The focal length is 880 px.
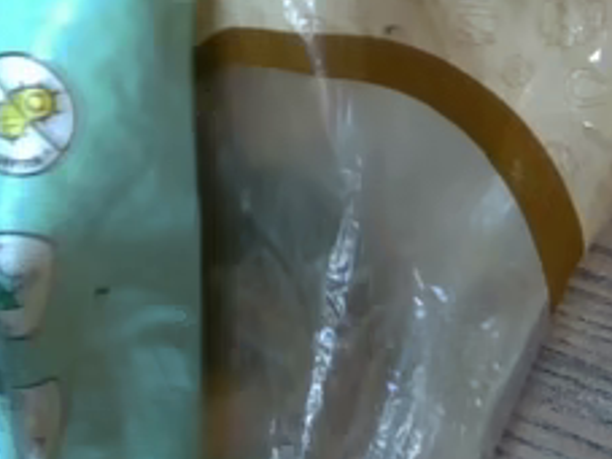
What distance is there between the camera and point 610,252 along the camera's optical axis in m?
0.126

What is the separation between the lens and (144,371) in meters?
0.118

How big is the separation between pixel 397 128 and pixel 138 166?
0.107ft

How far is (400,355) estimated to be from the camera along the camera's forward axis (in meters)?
0.122

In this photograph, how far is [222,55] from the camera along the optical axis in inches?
4.45

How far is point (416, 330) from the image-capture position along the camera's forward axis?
120 mm

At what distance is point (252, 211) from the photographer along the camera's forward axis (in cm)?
11.9

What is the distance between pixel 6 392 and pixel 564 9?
0.085 meters

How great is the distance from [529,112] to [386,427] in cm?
4.9

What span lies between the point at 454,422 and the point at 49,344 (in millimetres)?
57

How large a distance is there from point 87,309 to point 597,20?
7.3 centimetres

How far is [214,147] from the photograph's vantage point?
0.118m

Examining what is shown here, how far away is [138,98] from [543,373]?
0.250 feet

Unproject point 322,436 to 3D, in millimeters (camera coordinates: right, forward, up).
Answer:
(2, 126, -29)

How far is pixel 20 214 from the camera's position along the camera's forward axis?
0.105 metres

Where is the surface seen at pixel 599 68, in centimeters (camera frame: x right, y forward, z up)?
(3.6, 10.7, 2.0)

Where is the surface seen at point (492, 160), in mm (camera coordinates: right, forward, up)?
(24, 111, 9)

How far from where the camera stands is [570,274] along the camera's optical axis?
0.401 ft
